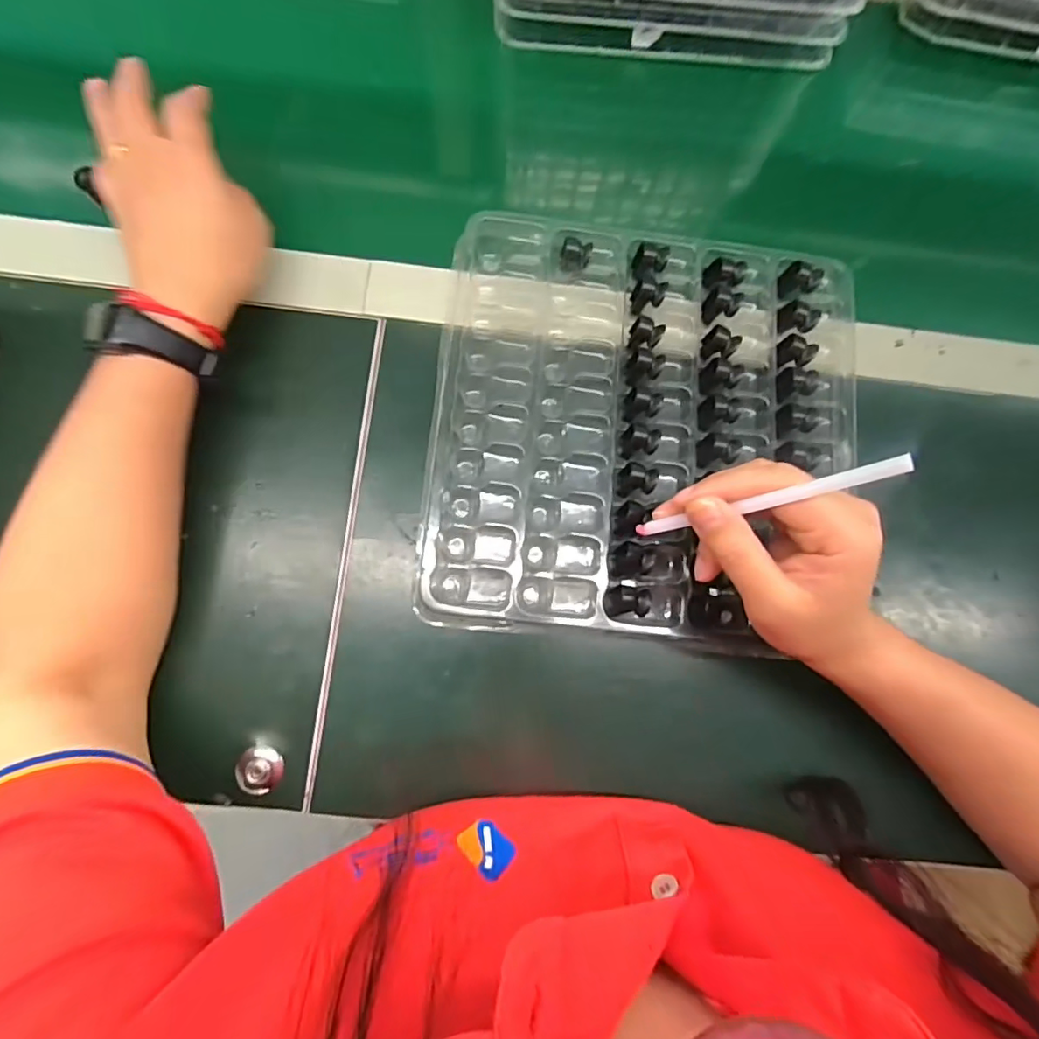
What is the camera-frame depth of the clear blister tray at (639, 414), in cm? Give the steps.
Edge pixels: (639, 232), (641, 636)
Real size parallel to the image plane ≈ 24.8 cm
Apparent size = √((641 - 639)² + (636 - 232)²) = 404 px
Focal length ≈ 530 px
Depth = focal length · real size / apparent size = 530 · 24.8 / 404 = 32.5 cm
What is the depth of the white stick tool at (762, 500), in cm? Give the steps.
Edge pixels: (639, 535), (914, 461)
Real size parallel to the image plane ≈ 12.3 cm
Apparent size = √((914 - 639)² + (535 - 461)²) = 285 px
Depth = focal length · real size / apparent size = 530 · 12.3 / 285 = 22.9 cm
